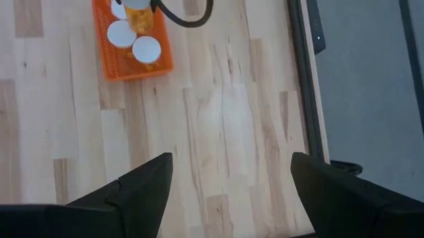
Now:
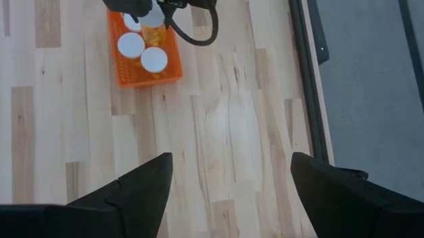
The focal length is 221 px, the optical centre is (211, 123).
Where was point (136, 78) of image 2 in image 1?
[125, 70]
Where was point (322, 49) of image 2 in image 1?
[318, 38]
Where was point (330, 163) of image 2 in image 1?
[325, 159]
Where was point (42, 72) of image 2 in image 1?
[24, 65]
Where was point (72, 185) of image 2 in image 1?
[60, 183]
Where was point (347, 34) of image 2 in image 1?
[343, 22]
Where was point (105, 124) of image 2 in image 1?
[94, 119]
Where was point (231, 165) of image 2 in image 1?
[225, 160]
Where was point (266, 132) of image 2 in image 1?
[260, 125]
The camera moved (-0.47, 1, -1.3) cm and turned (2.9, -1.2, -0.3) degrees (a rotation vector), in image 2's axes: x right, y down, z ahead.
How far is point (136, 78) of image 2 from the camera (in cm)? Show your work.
Match in image 1: (125, 70)
Lens distortion: small
With the camera's turn undone = (125, 70) rotated by (-2.9, 1.2, 0.3) degrees = (131, 82)
Parallax in x = 131 - 136 = -5 px, too small to triangulate
Depth: about 43.4 cm
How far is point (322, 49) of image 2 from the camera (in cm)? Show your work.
Match in image 1: (318, 38)
Lens distortion: small
With the camera's turn undone = (318, 38) rotated by (-2.9, 1.2, 0.3) degrees = (322, 50)
Parallax in y = 50 - 49 = 1 px, too small to triangulate
Depth: about 89.0 cm
